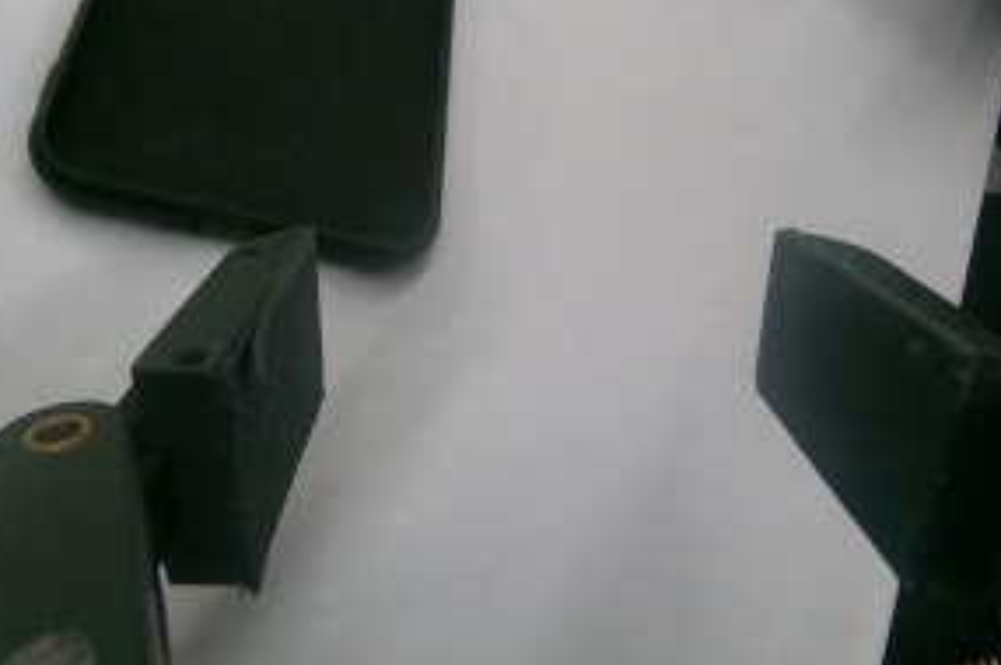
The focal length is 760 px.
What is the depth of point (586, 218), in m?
0.188
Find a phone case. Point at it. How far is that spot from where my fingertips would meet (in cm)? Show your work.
Where the fingertips would meet: pixel (533, 286), depth ~ 11.2 cm
Phone case: pixel (239, 106), depth ~ 16.3 cm
Ahead = object depth - fingertip depth = 16.3 - 11.2 = 5.1 cm
Right of the fingertips ~ -5.8 cm
Down from the fingertips ~ -3.8 cm
Distance = sqrt(ahead**2 + right**2 + down**2) = sqrt(5.1**2 + (-5.8)**2 + (-3.8)**2) = 8.6 cm
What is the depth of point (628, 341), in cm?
17.5
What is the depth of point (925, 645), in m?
0.170
